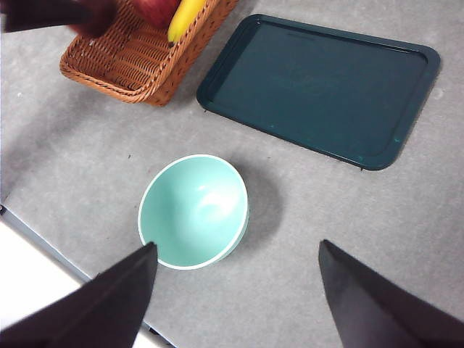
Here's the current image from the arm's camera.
Which half, top or bottom, does the basket at pixel (129, 64) occupy after the frame is given a three-quarter turn anticlockwise?
A. top
B. bottom
A.
Sliding the camera sideways to centre the basket at pixel (129, 64), which way should it move, left or right?
A. right
B. left
B.
